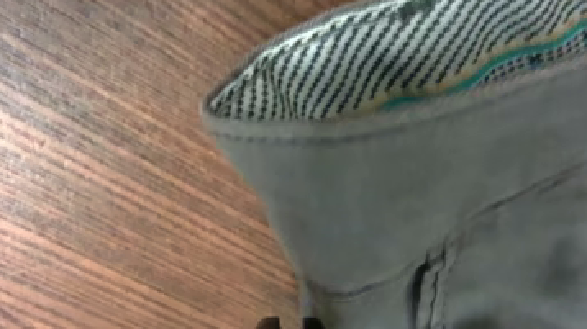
Question: Less than 2 inches from the camera: is that where the spot at pixel x=551, y=31 is? Return a boolean.
Answer: False

Question: Tell me the distance from the camera to the spot at pixel x=120, y=175. Answer in inches. A rough figure will do. Leave out the unit.
Answer: 4

Question: How distant is the spot at pixel x=551, y=31 from the spot at pixel x=25, y=256? Answer in inches. A rough figure will do. Leave out the unit.
Answer: 5

Question: Camera distance of the spot at pixel x=25, y=256? Answer in inches. A rough figure will do. Leave out the unit.
Answer: 5

Question: Work out how far the spot at pixel x=12, y=79 is from the camera's viewpoint. Answer in inches. A rough figure will do. Leave out the unit.
Answer: 4

